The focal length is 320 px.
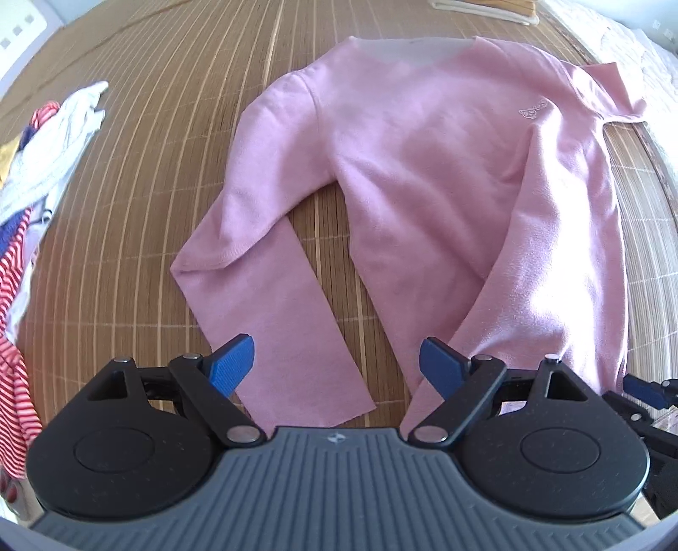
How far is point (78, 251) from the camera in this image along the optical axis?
0.27 metres

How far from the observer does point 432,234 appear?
219mm

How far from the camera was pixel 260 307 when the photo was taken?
22.7 centimetres

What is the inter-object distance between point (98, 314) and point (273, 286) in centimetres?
18.9

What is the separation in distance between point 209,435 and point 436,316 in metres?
0.17

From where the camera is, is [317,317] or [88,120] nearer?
[317,317]

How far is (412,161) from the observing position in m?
0.24

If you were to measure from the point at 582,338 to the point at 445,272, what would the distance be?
0.373 feet

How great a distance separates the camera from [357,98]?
0.878ft

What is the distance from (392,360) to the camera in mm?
210

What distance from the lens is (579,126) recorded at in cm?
23.4

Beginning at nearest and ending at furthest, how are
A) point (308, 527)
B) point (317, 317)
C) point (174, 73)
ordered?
1. point (308, 527)
2. point (317, 317)
3. point (174, 73)

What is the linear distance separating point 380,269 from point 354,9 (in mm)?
425

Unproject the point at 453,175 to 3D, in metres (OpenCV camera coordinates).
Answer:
(0.087, -0.079, 0.229)

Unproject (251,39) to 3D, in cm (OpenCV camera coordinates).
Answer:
(-12.7, -34.0, 34.8)

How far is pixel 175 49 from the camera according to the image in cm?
37.3

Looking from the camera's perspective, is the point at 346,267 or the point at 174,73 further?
the point at 174,73

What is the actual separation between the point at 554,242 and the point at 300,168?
19.8cm

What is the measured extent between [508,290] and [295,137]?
8.26 inches

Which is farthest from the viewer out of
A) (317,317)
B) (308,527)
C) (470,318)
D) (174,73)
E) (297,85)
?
(174,73)

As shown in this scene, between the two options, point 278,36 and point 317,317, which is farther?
point 278,36

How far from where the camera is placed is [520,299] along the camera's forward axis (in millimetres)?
168

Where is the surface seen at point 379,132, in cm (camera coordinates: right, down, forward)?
(3.3, -12.2, 24.8)
